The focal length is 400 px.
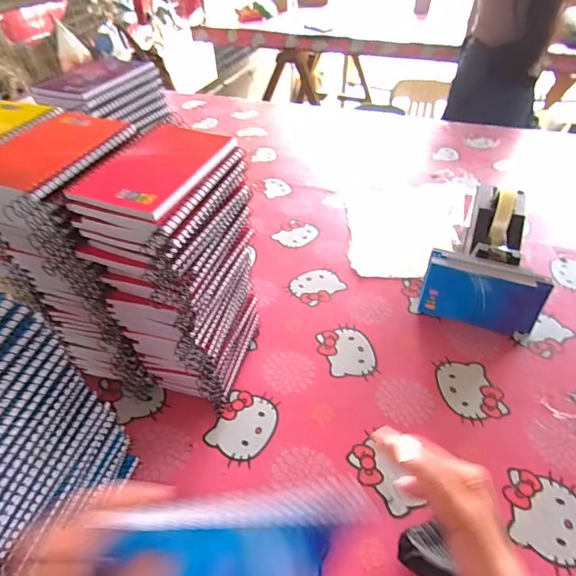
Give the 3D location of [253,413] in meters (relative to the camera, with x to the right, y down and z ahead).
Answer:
(-0.041, 0.149, 0.470)

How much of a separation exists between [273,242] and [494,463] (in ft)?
1.506

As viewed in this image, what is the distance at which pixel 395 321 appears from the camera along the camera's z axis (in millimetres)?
572

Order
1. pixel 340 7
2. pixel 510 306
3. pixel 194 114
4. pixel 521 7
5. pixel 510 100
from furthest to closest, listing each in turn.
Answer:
pixel 340 7
pixel 510 100
pixel 521 7
pixel 194 114
pixel 510 306

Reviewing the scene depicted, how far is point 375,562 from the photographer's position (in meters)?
0.364

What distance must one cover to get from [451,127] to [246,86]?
76.81 inches

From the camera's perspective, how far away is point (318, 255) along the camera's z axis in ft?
2.217

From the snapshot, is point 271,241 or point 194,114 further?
point 194,114

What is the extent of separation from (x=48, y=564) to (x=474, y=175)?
0.944 metres

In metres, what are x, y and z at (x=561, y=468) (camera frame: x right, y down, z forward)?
(0.289, 0.191, 0.418)

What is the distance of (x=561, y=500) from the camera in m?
0.397

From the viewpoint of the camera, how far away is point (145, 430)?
0.457 m

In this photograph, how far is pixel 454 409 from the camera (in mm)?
472

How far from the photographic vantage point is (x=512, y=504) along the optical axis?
1.302 feet

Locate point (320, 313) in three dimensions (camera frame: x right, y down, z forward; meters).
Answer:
(0.048, 0.038, 0.581)

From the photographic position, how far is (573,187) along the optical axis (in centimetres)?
126.0

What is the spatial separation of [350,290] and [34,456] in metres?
0.448

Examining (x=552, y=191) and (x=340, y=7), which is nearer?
(x=552, y=191)

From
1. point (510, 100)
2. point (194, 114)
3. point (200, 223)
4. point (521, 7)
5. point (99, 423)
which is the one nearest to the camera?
point (200, 223)

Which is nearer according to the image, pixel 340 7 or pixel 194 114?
pixel 194 114

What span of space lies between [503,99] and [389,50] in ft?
1.806

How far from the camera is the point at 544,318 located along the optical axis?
56.3 centimetres

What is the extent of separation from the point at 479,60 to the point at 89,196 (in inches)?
66.44
